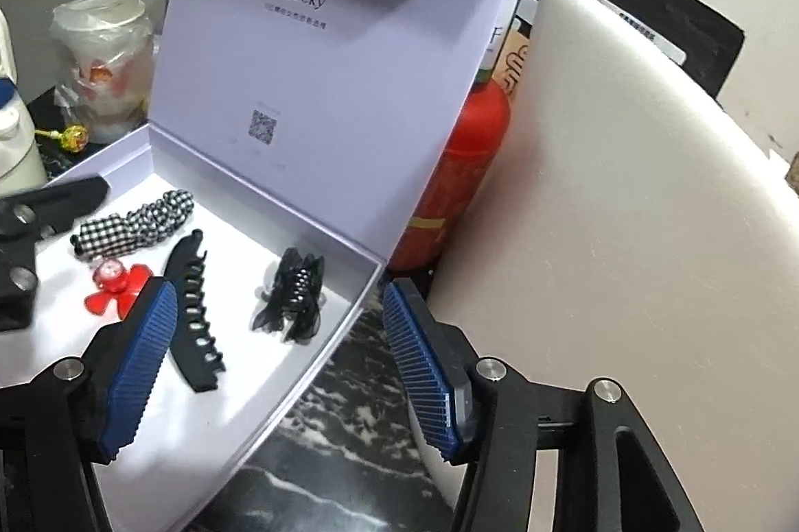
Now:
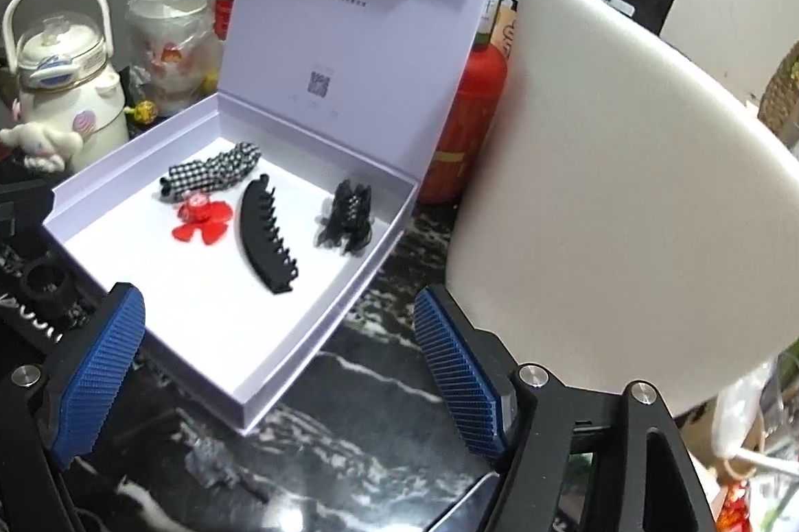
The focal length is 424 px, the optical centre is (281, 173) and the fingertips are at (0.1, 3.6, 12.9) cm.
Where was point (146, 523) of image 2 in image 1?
out of view
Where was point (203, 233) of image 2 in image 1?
[119, 305]
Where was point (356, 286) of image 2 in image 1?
[298, 382]
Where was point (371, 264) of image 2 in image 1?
[319, 353]
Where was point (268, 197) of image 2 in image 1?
[198, 263]
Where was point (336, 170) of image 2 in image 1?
[283, 232]
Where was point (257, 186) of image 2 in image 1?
[186, 247]
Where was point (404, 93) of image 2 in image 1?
[371, 149]
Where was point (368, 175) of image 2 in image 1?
[321, 244]
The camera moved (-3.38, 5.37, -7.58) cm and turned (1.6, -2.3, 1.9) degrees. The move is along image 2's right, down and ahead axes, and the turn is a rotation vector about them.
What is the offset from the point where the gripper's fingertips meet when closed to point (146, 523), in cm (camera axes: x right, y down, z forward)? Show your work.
In image 1: out of view, so can't triangulate
Depth ≈ 17.4 cm
Right of the camera ≈ -7.9 cm
Down from the camera ≈ 20.5 cm
From the fingertips = (right, down, depth) - fingertips = (-7.9, 20.5, 17.4) - (0.1, 3.6, 12.9) = (-8.0, 16.9, 4.5) cm
Between the fingers? no
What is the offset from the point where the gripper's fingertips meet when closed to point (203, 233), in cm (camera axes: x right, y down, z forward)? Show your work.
In image 1: (119, 305)
Lens distortion: too large to triangulate
Depth ≈ 34.4 cm
Right of the camera ≈ -6.4 cm
Down from the camera ≈ 5.0 cm
From the fingertips = (right, down, depth) - fingertips = (-6.4, 5.0, 34.4) - (0.1, 3.6, 12.9) = (-6.5, 1.4, 21.5) cm
Between the fingers? no
